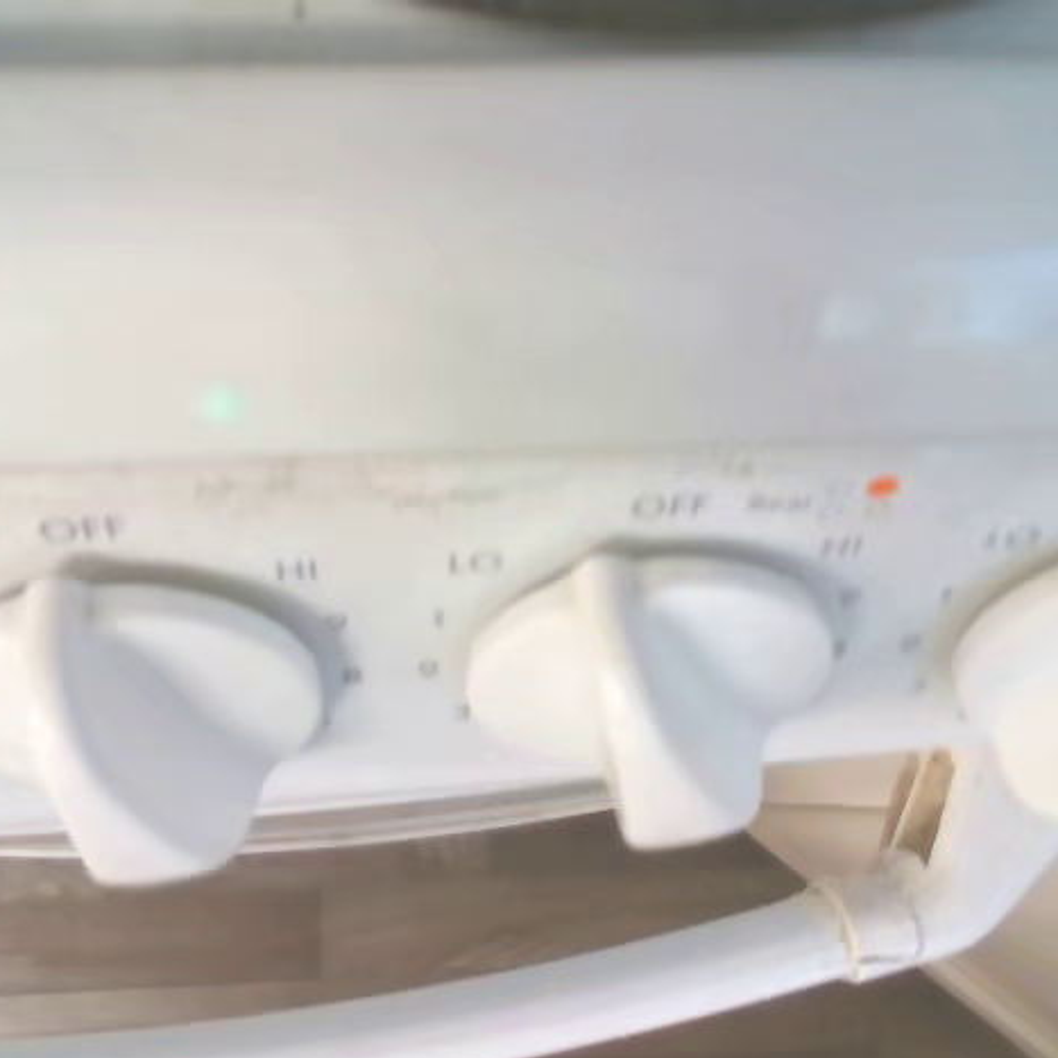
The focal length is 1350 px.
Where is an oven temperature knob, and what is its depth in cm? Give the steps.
Position in the image: (150, 703)
Edge pixels: (47, 790), (227, 601)
Apparent size = sqrt((227 - 47)^2 + (790 - 601)^2) = 261 px
Physical size: about 3.0 cm
Depth = focal length * physical size / apparent size = 1350 * 3.0 / 261 = 15.5 cm
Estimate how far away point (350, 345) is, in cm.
13.8
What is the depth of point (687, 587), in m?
0.167
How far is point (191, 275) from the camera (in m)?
0.132
